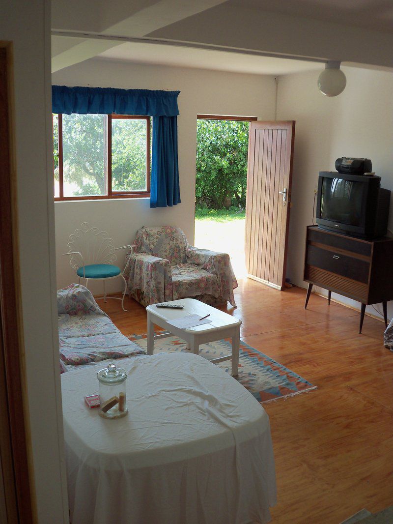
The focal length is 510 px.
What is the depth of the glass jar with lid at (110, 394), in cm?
223.4
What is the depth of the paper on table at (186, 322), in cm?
382.2
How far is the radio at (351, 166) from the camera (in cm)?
494.1
